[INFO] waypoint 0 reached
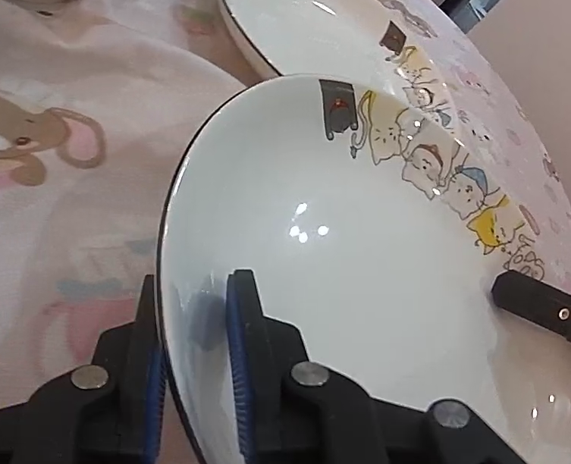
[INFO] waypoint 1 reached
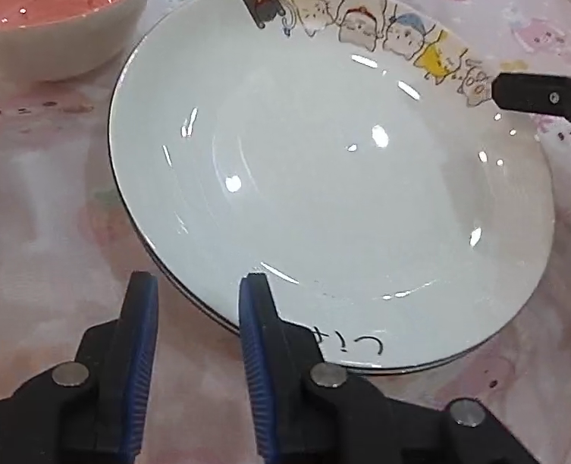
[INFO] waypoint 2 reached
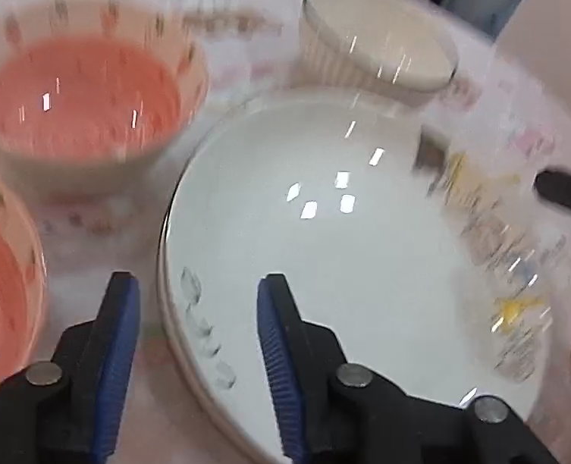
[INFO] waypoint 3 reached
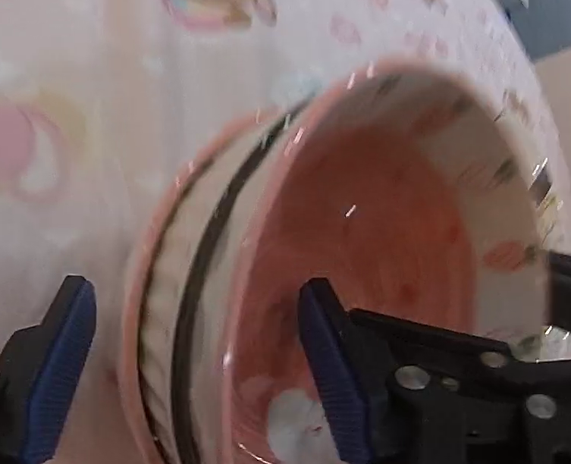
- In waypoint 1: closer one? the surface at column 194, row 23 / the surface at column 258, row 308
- The surface at column 258, row 308.
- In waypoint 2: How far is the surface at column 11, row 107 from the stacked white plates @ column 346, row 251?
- 19.7 centimeters.
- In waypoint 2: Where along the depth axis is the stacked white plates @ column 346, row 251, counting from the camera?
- 25.0 centimeters.
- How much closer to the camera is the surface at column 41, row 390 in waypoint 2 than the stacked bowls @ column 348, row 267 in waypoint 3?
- 7.5 centimeters.
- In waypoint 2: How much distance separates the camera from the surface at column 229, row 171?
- 21.6 centimeters.
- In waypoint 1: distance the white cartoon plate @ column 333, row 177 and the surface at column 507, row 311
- 9.8 centimeters.
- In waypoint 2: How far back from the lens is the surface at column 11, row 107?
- 21.2 centimeters.
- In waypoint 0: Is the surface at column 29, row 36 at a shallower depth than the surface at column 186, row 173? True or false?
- False.
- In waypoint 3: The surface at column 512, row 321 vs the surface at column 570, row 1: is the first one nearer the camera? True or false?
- True.
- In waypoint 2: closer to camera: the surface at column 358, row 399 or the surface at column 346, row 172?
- The surface at column 358, row 399.
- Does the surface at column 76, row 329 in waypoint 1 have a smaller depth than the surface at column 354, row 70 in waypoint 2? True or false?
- True.
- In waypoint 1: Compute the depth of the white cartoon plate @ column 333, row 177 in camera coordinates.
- 21.2 centimeters.
